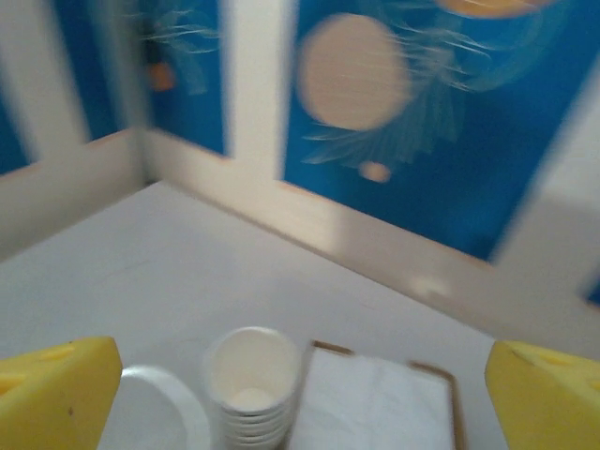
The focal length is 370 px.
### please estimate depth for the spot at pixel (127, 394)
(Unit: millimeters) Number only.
508

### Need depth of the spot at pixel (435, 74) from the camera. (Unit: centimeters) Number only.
50.1

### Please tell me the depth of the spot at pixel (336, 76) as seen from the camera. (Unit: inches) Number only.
22.7

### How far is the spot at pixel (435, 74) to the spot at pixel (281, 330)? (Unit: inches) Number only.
17.8

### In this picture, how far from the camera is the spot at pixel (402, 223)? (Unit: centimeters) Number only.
64.4

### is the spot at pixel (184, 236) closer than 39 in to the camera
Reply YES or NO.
YES.

